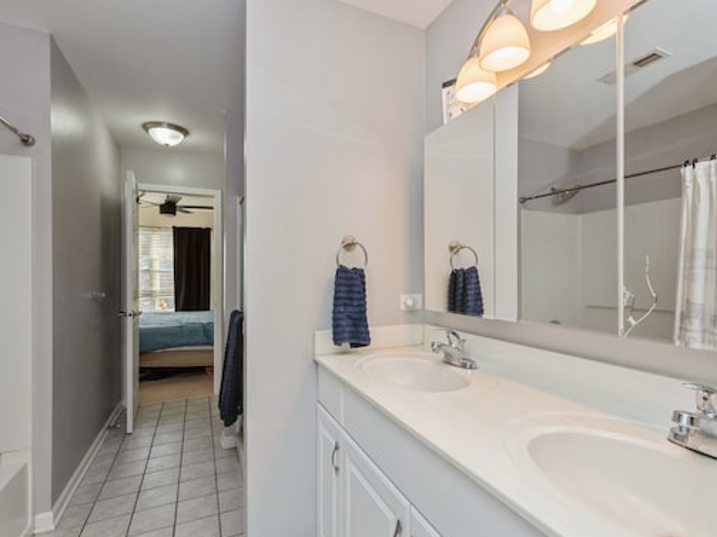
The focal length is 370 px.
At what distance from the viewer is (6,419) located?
1.77 metres

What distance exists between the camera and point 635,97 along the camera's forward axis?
966mm

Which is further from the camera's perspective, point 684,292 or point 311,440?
point 311,440

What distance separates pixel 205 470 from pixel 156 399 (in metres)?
1.74

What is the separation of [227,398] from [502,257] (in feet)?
5.57

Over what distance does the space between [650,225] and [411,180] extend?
104cm

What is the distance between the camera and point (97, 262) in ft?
9.08

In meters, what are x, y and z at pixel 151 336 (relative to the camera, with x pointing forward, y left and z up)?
(4.27, 2.39, -0.80)

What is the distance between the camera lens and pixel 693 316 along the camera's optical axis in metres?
0.84

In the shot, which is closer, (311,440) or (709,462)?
(709,462)

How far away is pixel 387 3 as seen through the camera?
1683mm

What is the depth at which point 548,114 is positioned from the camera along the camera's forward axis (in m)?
1.22

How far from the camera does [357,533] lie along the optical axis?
1171mm

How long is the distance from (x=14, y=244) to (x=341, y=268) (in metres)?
1.62

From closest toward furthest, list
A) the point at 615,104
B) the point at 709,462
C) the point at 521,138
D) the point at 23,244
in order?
the point at 709,462 → the point at 615,104 → the point at 521,138 → the point at 23,244

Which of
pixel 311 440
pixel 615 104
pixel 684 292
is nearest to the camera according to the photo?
pixel 684 292

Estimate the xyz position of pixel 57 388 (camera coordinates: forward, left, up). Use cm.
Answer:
(196, 160, -64)

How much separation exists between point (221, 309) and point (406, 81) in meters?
2.81

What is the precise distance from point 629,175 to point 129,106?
326cm

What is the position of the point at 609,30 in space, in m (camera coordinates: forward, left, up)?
(1.03, -0.69, 0.65)

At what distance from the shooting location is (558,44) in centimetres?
124

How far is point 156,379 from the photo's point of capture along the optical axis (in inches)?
175

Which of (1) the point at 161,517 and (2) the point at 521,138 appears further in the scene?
(1) the point at 161,517
